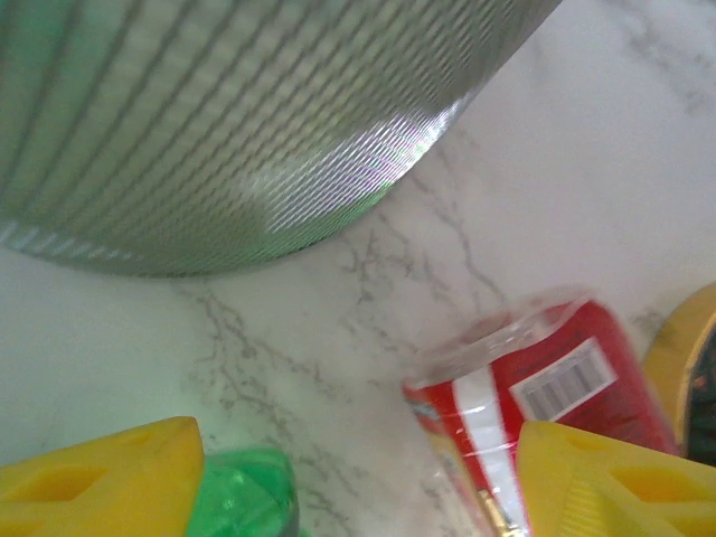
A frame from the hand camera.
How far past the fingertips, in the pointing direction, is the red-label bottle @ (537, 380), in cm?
1.2 centimetres along the approach axis.
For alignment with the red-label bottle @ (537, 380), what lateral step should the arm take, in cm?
Estimate: 4.1 centimetres to the right.
